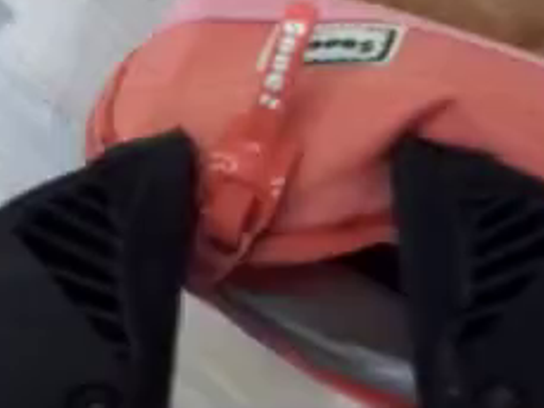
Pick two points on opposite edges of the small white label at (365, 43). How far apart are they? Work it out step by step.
Real size ≈ 2.4 cm
Endpoints: (310, 43), (400, 43)
Apparent size = 400 - 310 = 90 px
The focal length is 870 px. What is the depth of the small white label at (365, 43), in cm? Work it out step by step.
Distance from the camera = focal length × real size / apparent size = 870 × 2.4 / 90 = 23.2 cm
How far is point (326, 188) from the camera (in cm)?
19.7
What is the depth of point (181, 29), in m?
0.25
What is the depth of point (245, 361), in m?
0.35
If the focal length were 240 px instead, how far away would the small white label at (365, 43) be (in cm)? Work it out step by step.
Distance from the camera = focal length × real size / apparent size = 240 × 2.4 / 90 = 6.4 cm
